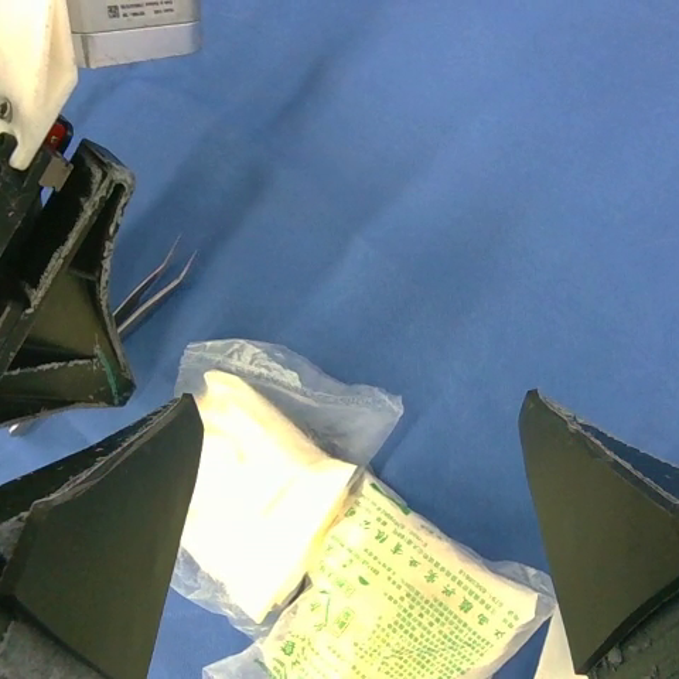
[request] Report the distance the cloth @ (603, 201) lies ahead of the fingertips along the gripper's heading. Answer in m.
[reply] 0.14 m
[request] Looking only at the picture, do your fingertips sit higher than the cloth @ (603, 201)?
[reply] no
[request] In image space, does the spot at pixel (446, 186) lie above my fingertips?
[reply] yes
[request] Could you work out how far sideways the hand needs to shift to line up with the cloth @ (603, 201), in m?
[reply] right: 0.11 m
